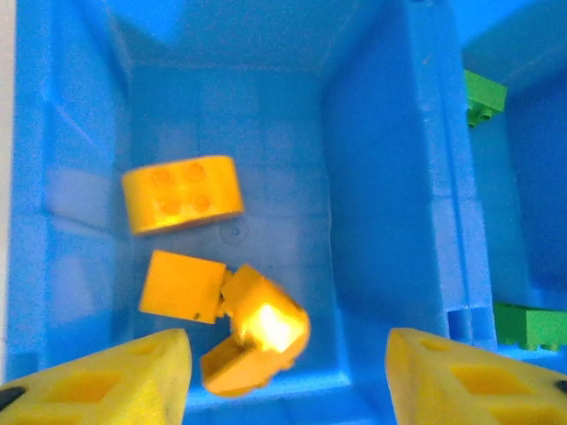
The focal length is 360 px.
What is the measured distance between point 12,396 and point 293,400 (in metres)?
0.16

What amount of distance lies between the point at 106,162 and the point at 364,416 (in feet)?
0.58

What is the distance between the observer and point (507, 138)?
0.916 ft

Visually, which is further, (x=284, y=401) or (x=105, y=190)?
(x=284, y=401)

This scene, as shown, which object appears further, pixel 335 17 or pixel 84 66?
pixel 335 17

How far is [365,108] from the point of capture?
0.610ft

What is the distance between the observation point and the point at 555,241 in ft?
0.81

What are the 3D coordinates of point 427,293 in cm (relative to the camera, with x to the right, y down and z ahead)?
(5.6, 3.1, 13.9)

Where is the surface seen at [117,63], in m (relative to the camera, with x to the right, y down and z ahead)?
(-0.090, -0.080, 0.194)

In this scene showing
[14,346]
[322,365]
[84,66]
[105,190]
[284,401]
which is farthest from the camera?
[322,365]

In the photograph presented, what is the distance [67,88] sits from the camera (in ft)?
0.43

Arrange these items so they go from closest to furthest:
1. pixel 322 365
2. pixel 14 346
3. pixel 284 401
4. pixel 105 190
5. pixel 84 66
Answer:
pixel 14 346
pixel 84 66
pixel 105 190
pixel 284 401
pixel 322 365

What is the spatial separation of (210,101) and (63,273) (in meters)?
0.15

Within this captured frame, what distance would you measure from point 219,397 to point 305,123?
0.18 m

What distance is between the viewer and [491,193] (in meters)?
0.27

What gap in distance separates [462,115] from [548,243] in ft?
0.55

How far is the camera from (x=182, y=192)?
18.3cm

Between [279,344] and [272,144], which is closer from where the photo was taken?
[279,344]

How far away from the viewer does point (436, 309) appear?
5.27 inches

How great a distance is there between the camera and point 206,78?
23.3cm

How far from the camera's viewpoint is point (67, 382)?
68 mm

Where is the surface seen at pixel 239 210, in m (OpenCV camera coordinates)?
(-0.024, -0.001, 0.202)

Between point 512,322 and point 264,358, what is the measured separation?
15.5 cm
